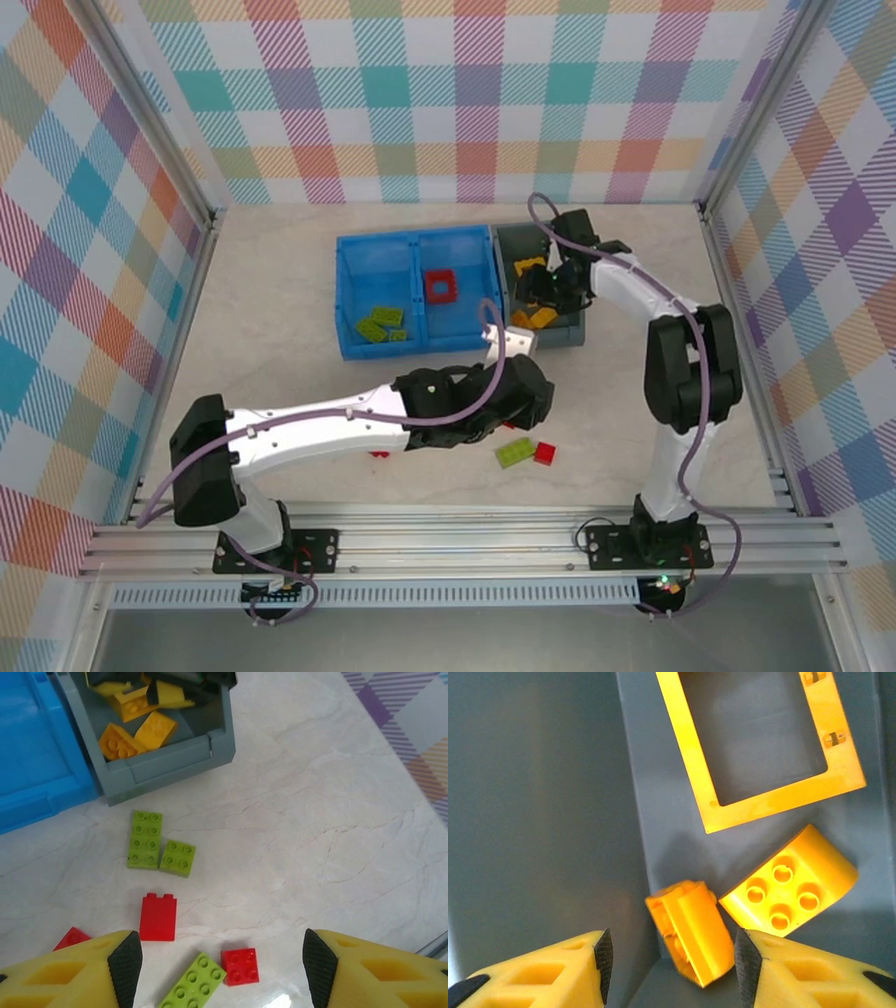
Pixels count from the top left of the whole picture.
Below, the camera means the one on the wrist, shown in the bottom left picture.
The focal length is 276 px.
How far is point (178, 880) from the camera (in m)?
0.297
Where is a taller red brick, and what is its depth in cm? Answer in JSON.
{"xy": [157, 917], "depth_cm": 24.9}
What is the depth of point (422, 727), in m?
0.480
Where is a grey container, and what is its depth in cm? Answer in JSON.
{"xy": [168, 756], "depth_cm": 27.8}
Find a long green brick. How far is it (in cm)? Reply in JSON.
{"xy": [192, 983], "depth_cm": 24.4}
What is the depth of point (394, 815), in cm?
40.9
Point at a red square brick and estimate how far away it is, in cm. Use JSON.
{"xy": [240, 966], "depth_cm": 26.3}
